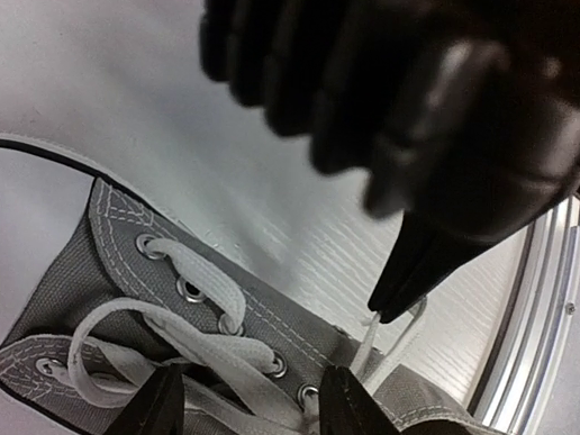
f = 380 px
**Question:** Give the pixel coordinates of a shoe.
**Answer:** 120,262

